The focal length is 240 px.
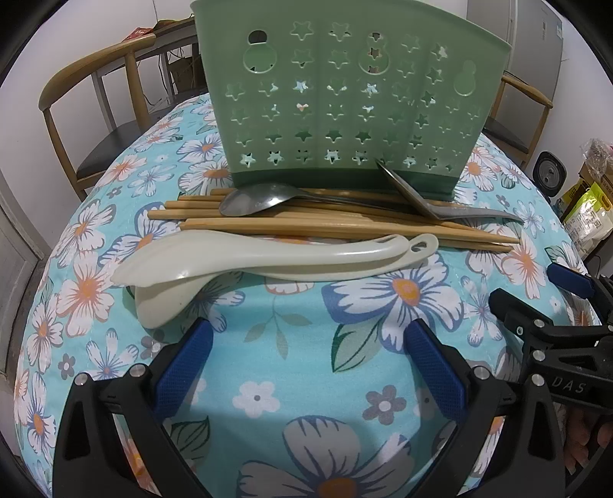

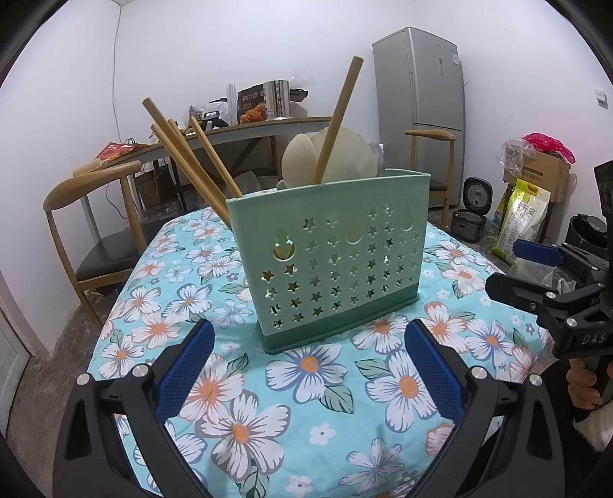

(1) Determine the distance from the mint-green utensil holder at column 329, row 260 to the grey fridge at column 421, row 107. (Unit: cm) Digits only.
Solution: 185.0
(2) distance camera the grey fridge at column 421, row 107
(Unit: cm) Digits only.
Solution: 136.5
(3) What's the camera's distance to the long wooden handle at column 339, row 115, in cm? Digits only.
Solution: 12.7
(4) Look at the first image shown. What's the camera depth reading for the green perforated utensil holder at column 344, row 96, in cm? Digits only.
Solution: 10.6
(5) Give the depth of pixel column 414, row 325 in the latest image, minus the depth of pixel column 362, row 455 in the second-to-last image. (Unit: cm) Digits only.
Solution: 3.3
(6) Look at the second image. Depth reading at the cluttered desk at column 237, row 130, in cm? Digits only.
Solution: 70.0
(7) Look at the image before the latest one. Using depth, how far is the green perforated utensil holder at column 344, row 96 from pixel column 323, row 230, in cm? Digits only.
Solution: 7.8
